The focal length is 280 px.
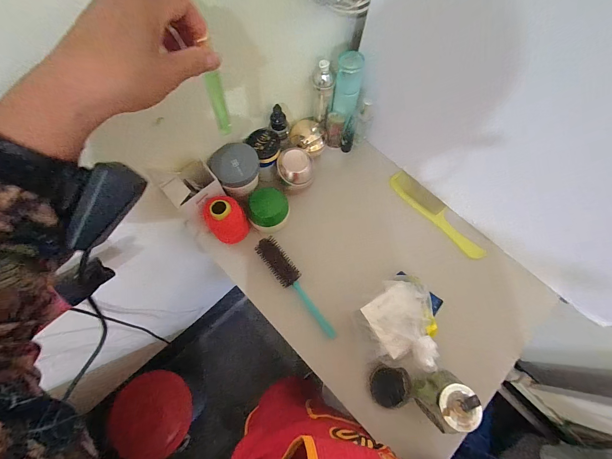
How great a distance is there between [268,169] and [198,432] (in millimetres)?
1007

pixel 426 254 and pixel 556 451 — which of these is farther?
pixel 556 451

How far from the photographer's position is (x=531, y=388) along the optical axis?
0.86 metres

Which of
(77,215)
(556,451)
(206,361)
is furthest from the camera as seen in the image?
(206,361)

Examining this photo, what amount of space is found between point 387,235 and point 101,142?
0.45m

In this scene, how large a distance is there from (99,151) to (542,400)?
1240mm

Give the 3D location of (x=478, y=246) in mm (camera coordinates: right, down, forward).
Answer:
(313, 31, 505)

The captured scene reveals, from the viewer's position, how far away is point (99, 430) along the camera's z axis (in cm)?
78.4

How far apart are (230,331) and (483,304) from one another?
94.6cm

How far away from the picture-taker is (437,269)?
500 millimetres

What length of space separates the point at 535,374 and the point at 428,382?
2.379 feet

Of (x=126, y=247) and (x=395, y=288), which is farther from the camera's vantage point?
(x=126, y=247)

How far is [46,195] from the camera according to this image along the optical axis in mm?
180

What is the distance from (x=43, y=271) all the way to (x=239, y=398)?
42.74 inches

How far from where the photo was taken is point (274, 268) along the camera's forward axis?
0.46 m

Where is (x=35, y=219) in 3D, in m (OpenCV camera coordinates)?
(-0.173, -0.007, 0.178)

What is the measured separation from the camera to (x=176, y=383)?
2.866ft

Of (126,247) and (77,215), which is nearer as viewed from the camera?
(77,215)

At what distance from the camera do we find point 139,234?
1.561 ft

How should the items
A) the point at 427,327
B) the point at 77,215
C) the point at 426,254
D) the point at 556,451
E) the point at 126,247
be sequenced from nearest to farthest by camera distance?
the point at 77,215
the point at 427,327
the point at 126,247
the point at 426,254
the point at 556,451

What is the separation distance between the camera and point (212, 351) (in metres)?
1.09

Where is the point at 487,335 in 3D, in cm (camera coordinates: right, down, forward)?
(30.3, 17.6, 46.3)

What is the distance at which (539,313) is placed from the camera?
469 millimetres
